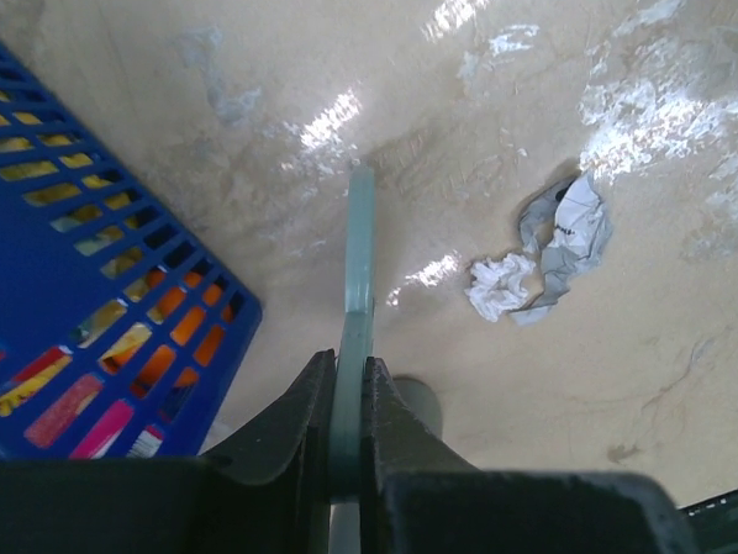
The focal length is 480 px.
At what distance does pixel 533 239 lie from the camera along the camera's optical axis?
287 mm

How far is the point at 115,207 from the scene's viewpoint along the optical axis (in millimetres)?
283

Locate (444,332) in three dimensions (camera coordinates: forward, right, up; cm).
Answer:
(32.4, 5.1, -3.7)

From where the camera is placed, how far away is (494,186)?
280 millimetres

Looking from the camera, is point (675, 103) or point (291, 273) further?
point (291, 273)

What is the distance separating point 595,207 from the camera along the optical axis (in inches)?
10.30

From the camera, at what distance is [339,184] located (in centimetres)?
29.5

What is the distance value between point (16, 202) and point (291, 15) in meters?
0.166

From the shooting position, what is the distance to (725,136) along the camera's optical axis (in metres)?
0.250

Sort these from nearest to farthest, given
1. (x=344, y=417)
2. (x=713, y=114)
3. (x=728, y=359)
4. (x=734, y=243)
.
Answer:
(x=344, y=417)
(x=713, y=114)
(x=734, y=243)
(x=728, y=359)

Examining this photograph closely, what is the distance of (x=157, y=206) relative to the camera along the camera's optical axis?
30.8 cm

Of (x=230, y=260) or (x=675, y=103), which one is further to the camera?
(x=230, y=260)

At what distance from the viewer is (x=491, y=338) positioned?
32.1 cm

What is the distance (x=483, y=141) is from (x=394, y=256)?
0.288 ft

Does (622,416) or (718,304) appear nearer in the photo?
(718,304)

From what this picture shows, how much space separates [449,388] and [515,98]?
196 mm

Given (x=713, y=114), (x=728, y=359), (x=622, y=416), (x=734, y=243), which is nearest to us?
(x=713, y=114)

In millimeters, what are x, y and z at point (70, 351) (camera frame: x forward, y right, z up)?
(193, -120, -30)

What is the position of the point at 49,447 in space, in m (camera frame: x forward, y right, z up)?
(0.161, -0.107, -0.057)

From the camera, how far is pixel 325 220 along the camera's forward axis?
1.004 feet

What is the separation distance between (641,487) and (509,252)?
0.891ft

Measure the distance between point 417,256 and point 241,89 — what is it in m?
0.145

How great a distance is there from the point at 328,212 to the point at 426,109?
0.281 ft
